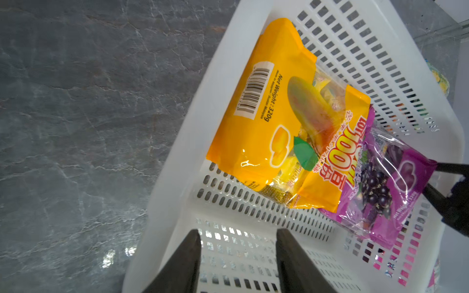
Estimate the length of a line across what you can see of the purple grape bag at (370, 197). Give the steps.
Physical span ≈ 11.9 cm
Opposite edges: (352, 230), (401, 141)
Apparent span = √((401 − 352)² + (230 − 141)²) = 102 px
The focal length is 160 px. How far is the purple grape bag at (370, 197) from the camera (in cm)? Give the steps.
Distance = focal length × physical span ÷ apparent span = 160 × 11.9 ÷ 102 = 18.7 cm
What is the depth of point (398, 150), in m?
0.203
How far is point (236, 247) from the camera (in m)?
0.174
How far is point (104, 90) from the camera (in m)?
0.152
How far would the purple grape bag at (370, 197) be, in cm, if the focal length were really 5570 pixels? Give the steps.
Distance = focal length × physical span ÷ apparent span = 5570 × 11.9 ÷ 102 = 649.8 cm
